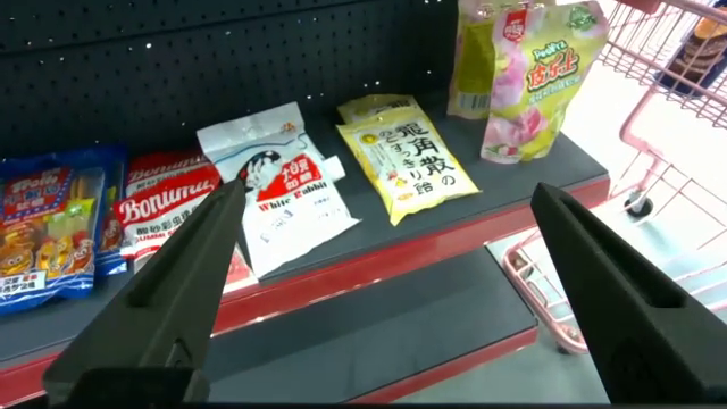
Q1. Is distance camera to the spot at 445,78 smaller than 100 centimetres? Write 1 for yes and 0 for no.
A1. 1

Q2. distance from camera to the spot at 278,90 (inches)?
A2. It's roughly 22.1 inches from the lens.

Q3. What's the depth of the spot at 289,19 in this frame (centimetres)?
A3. About 49.6 centimetres from the camera.

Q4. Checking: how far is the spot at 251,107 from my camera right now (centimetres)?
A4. 56.4 centimetres.

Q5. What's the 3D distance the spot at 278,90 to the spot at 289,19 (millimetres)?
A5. About 103 millimetres, straight-line.

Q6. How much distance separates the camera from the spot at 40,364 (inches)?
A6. Approximately 14.1 inches.

